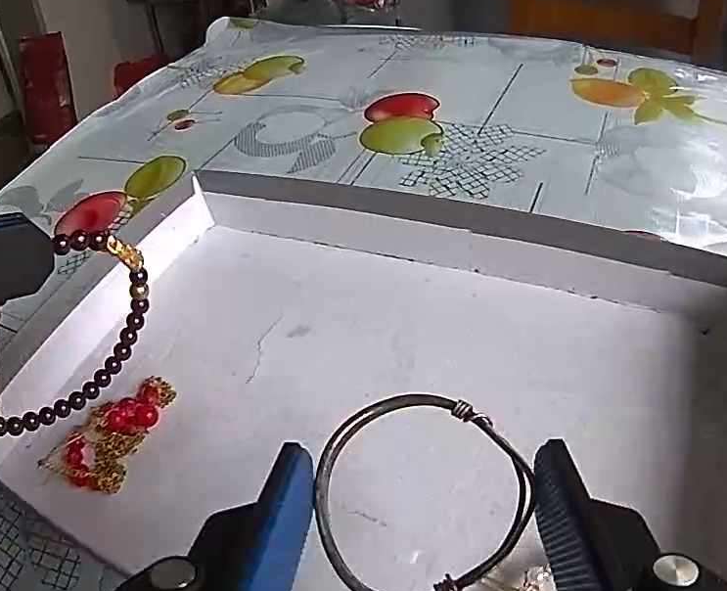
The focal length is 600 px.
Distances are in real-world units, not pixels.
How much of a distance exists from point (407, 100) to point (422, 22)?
3.278ft

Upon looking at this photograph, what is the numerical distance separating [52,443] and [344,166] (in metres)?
0.236

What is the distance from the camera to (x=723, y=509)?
173 mm

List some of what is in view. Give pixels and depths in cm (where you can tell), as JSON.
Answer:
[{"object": "desk", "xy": [622, 132], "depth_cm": 36.9}, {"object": "thin wire bangle", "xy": [422, 504]}, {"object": "dark red bead bracelet", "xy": [74, 347]}]

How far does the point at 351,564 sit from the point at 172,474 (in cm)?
8.1

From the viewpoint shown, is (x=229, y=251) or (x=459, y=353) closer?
(x=459, y=353)

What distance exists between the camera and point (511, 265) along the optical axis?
0.267m

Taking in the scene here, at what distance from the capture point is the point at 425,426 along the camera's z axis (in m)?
0.222

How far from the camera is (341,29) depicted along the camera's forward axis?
1.851ft

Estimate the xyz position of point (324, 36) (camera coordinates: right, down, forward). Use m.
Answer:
(-0.043, -0.260, 0.567)

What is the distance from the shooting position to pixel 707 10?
0.859m

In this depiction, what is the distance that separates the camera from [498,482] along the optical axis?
0.656 feet

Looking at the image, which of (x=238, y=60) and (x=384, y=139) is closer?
(x=384, y=139)

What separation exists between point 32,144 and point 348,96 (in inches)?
88.57

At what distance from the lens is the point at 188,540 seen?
0.198 metres

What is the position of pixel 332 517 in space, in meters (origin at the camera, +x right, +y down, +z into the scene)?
(-0.012, 0.077, 0.200)

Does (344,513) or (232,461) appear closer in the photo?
(344,513)

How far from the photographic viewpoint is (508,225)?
0.256 metres
